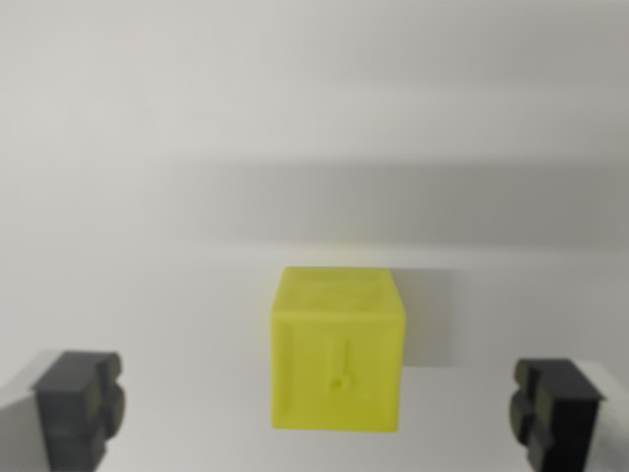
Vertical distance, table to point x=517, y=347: 0 inches
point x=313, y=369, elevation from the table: 2 inches
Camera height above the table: 9 inches
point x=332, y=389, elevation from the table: 2 inches
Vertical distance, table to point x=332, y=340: 2 inches
